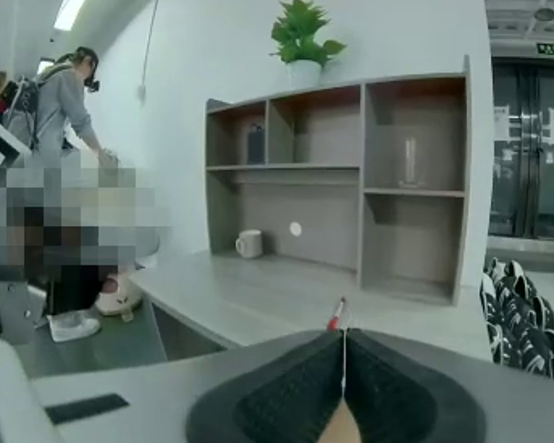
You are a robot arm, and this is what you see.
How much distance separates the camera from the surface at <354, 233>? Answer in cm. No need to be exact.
Its depth is about 73 cm.
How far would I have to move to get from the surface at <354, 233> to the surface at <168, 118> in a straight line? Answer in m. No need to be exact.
Just about 1.21 m.
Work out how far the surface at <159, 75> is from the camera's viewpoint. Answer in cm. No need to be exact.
Its depth is about 138 cm.
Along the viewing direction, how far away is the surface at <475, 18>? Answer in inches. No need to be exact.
Estimated at 15 in.
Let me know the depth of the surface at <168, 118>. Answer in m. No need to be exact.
Estimated at 1.33 m.
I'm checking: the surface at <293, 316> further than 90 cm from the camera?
no
